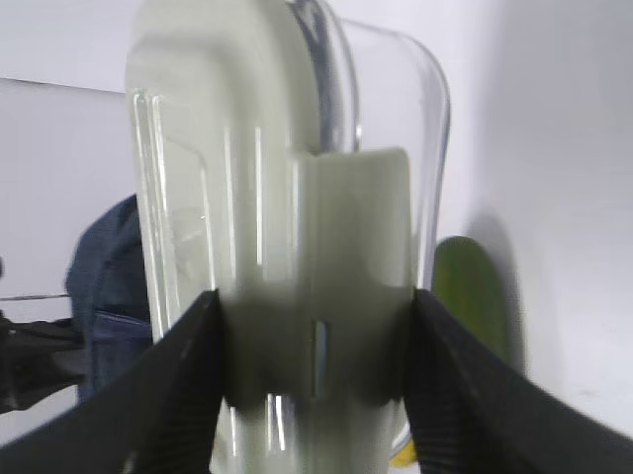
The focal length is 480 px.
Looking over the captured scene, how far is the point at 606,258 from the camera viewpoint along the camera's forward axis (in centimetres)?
21.6

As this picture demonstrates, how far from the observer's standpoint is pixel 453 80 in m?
0.301

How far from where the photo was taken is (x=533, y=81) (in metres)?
0.247

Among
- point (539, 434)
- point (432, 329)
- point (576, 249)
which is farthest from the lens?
point (576, 249)

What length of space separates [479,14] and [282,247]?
0.244 metres

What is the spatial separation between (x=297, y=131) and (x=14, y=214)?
0.885m

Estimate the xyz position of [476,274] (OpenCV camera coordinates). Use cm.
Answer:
(8.0, 2.8, 24.8)

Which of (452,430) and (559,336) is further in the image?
(559,336)

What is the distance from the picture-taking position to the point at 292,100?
0.090 meters

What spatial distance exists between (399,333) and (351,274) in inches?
0.77

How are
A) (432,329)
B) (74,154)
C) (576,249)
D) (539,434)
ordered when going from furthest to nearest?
(74,154), (576,249), (432,329), (539,434)

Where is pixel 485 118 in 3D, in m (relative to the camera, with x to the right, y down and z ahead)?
(0.095, -0.057, 0.278)

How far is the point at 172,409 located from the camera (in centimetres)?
7.2

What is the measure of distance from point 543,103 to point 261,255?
20.0 centimetres

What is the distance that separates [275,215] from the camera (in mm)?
96

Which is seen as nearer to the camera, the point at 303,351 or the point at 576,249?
the point at 303,351

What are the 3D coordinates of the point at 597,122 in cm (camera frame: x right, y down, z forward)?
(12.4, -4.3, 21.7)

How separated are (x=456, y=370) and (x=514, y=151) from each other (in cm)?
20.5

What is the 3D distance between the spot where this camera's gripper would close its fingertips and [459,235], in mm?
197

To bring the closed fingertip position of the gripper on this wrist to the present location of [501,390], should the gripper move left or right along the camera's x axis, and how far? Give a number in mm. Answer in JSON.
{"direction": "right", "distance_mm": 29}

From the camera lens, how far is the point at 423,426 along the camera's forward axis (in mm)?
95

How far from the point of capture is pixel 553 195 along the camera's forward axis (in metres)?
0.238

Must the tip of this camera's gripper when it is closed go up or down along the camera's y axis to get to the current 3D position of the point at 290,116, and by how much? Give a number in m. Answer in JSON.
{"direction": "up", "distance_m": 0.045}

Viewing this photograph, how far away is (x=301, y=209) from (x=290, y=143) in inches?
0.49

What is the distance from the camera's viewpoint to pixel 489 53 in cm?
27.4

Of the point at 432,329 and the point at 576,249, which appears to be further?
the point at 576,249

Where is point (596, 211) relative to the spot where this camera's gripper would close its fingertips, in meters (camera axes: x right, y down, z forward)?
(0.126, -0.029, 0.098)
